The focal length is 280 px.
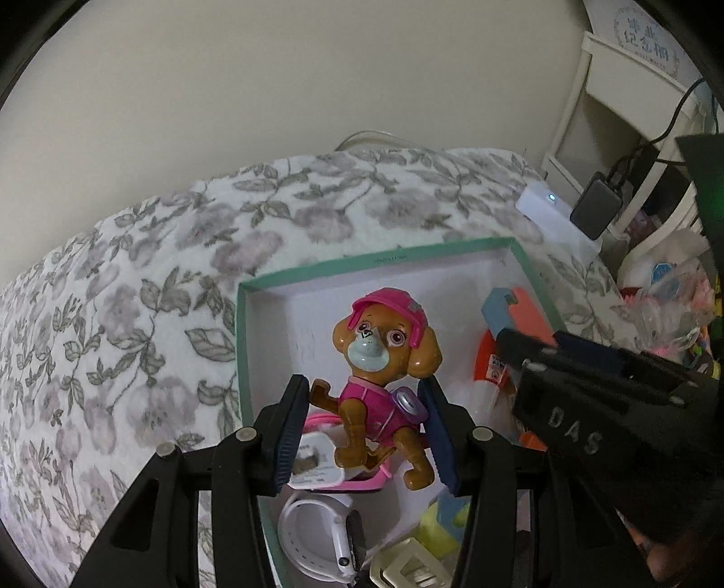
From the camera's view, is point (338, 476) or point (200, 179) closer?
point (338, 476)

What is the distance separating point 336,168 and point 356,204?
0.073 meters

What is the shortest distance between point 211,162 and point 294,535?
436mm

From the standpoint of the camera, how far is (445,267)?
22.4 centimetres

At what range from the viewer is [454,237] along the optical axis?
0.248m

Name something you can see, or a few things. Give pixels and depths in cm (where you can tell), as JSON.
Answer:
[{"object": "pink card holder", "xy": [316, 473], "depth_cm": 11.1}, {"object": "white watch", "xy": [316, 538], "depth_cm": 12.9}, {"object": "cream clip", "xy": [407, 572]}, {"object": "floral bedspread", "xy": [135, 316], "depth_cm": 20.4}, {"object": "brown toy dog", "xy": [385, 357], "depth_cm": 10.4}]

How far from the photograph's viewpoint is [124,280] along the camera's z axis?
22.5 centimetres

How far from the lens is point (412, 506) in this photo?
5.54 inches

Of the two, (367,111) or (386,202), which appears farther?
(367,111)

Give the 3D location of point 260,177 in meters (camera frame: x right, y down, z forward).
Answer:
(-0.121, -0.161, 0.294)

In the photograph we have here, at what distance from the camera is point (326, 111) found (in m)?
0.300

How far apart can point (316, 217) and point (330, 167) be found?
0.303ft

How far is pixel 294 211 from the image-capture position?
0.860 ft

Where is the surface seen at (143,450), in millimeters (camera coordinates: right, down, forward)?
(-173, 111, 149)

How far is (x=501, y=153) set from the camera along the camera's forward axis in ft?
1.113

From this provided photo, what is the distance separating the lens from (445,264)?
0.732 feet

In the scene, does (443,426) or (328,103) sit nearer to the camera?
(443,426)

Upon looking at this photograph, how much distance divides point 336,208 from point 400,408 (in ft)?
0.719
